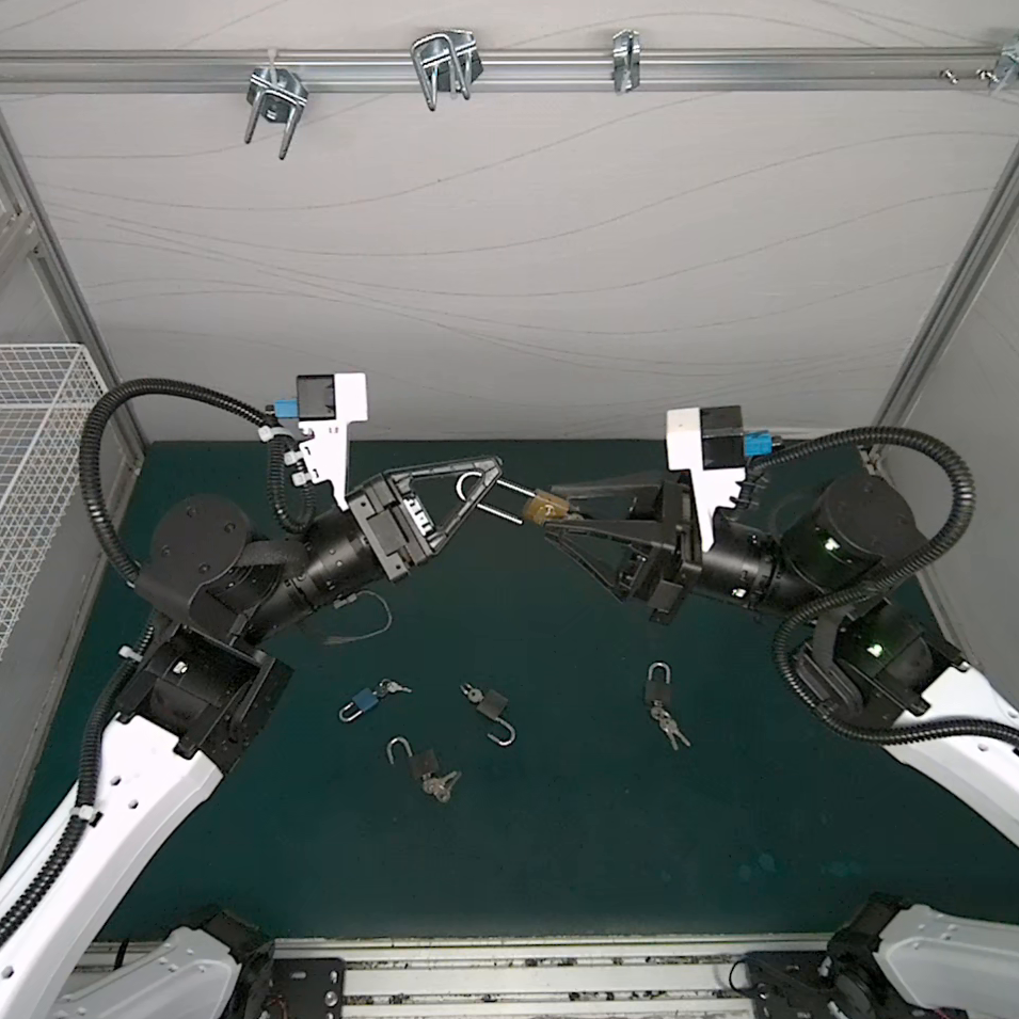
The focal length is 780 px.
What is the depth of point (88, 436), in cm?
42.9
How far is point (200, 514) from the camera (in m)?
0.450
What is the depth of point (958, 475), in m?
0.397
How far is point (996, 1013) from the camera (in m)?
0.564
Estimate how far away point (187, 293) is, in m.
1.056
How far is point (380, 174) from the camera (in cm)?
92.5
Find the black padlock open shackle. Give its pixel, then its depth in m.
(493, 703), 0.951 m
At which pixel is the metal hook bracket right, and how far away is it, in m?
(1014, 59), 0.784 m
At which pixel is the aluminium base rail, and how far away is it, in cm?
(286, 994), 74.8 cm
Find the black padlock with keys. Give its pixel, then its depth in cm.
(426, 764), 90.3 cm
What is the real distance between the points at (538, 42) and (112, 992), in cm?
92.6
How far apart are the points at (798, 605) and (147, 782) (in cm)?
42.6
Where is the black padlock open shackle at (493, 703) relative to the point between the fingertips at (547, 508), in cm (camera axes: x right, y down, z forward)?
-3.2, 23.4, 39.6
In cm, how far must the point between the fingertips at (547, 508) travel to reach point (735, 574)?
13.5
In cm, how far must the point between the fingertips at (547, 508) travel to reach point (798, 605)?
18.2
